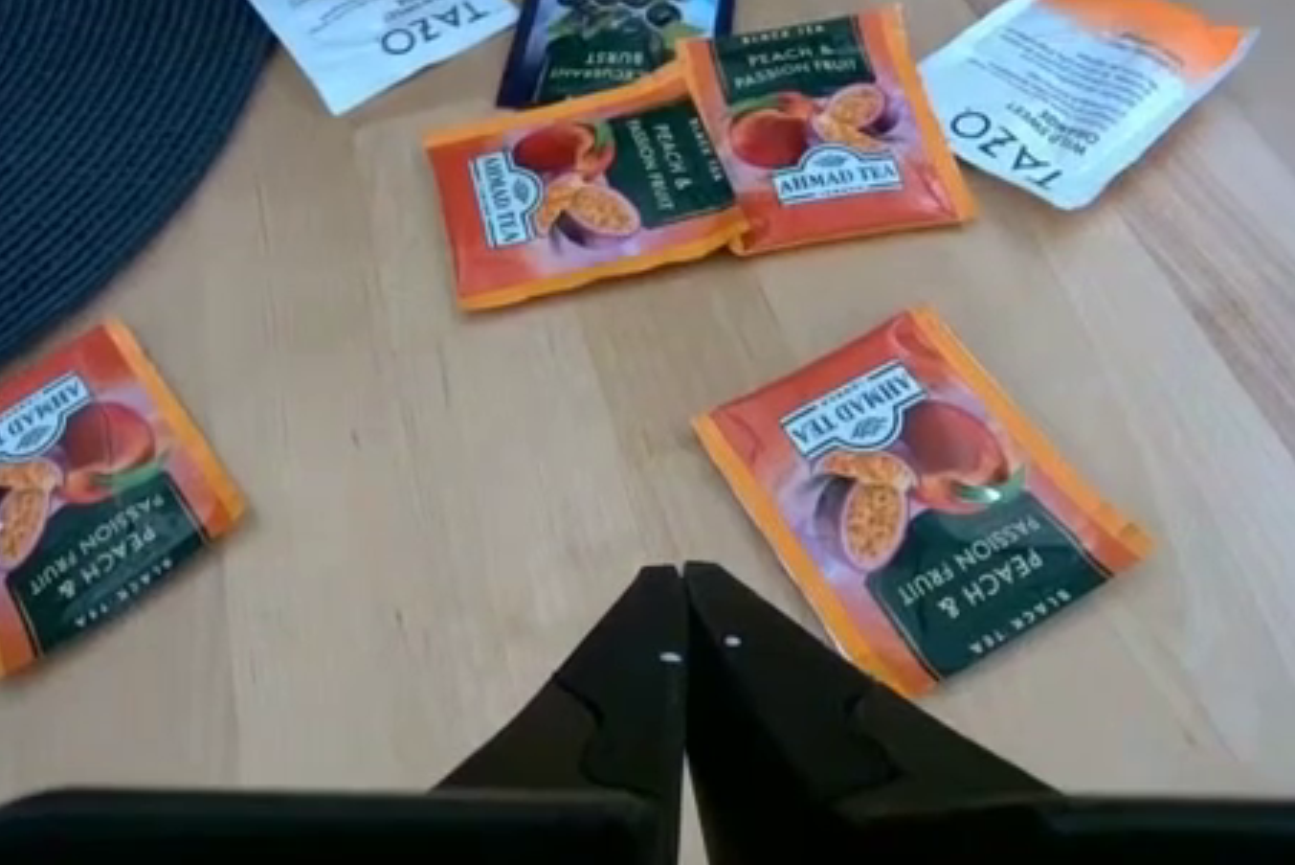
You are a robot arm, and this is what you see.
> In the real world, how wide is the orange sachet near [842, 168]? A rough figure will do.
about 0.06 metres
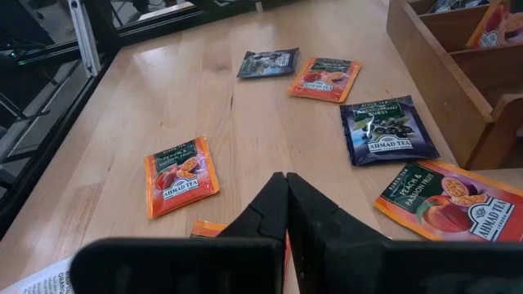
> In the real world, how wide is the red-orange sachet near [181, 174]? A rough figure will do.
about 0.06 metres
